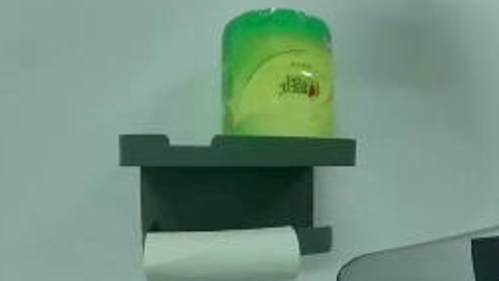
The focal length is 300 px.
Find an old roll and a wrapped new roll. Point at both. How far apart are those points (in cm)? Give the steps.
Old roll: pixel (220, 252), depth ≈ 19.1 cm
Wrapped new roll: pixel (276, 76), depth ≈ 19.9 cm
Offset across the image ≈ 12.4 cm
Depth offset = 19.9 − 19.1 = 0.8 cm
Straight-line distance = √(offset across the image² + depth offset²) = √(12.4² + 0.8²) = 12.4 cm
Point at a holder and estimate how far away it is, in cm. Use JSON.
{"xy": [232, 181], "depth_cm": 28.2}
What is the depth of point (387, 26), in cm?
32.1
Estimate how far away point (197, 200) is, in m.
0.27
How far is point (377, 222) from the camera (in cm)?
32.5
